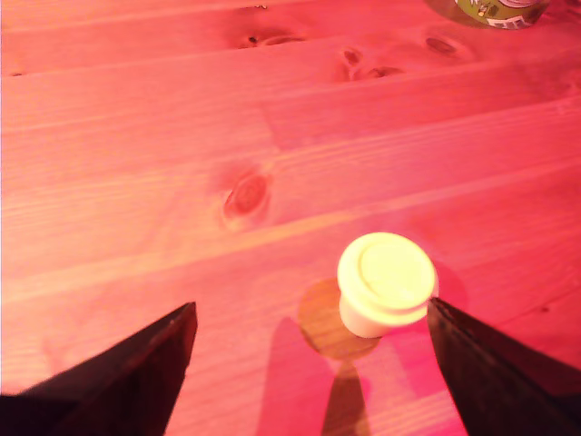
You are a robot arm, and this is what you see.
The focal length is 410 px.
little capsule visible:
1.
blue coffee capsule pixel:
No blue coffee capsule visible.
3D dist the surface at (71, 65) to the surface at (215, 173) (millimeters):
120
